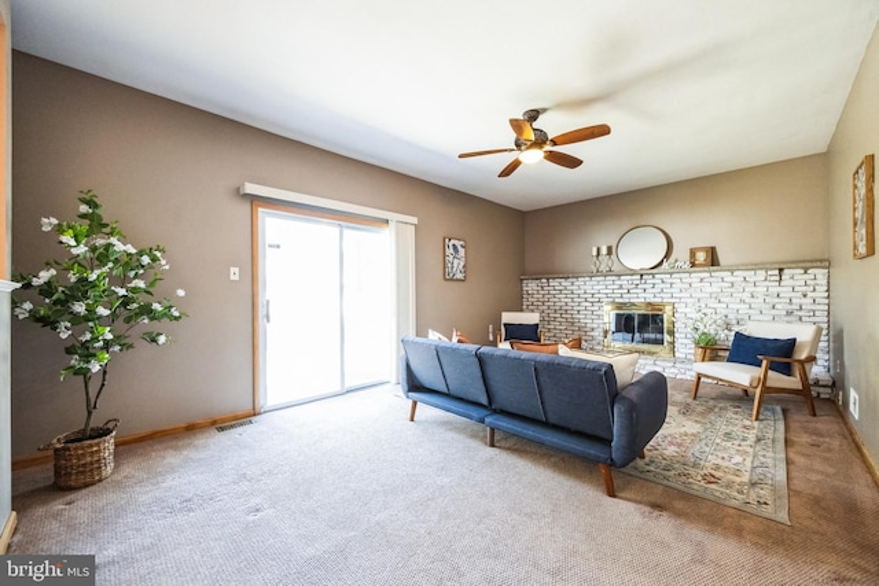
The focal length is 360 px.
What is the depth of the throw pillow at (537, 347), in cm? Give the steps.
Opposite edges: (510, 346), (558, 348)
Real span ≈ 36.5 cm
Apparent span = √((558 - 510)² + (348 - 346)²) = 48 px
Depth = focal length · real span / apparent span = 360 · 36.5 / 48 = 273.8 cm
